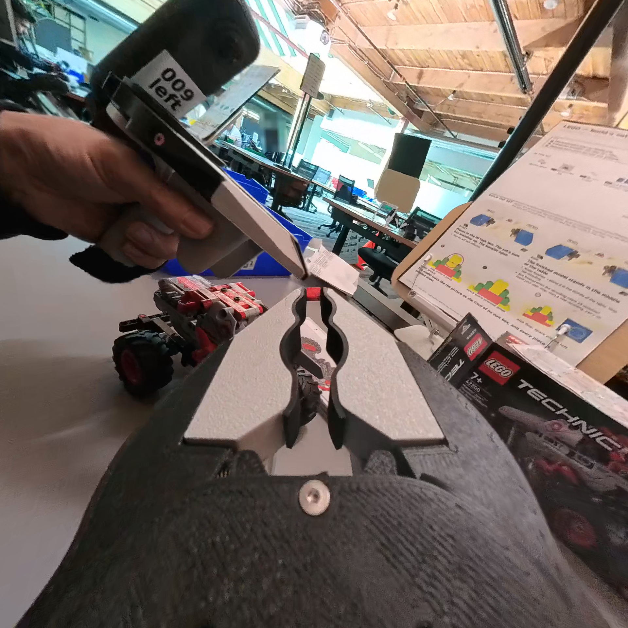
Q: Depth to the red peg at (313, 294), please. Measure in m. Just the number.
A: 0.15
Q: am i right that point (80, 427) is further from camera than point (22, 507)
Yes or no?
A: Yes
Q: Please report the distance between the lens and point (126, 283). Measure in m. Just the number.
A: 0.37
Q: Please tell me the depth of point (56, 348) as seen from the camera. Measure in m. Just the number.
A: 0.25
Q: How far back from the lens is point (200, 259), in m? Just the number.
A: 0.16
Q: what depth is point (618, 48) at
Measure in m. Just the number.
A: 2.34
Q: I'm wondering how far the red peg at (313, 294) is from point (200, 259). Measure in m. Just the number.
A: 0.07
